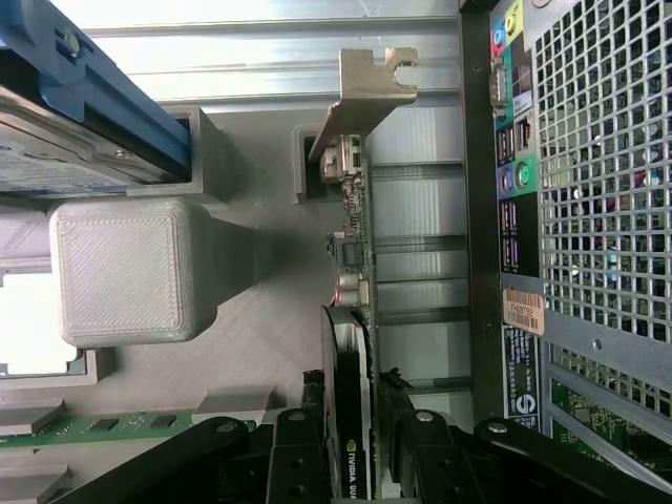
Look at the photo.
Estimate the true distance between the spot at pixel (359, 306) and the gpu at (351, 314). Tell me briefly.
Estimated: 0.6 cm.

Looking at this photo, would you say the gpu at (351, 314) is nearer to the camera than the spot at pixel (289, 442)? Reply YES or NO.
NO

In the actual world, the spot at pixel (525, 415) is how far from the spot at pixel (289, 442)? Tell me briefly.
16.8 cm

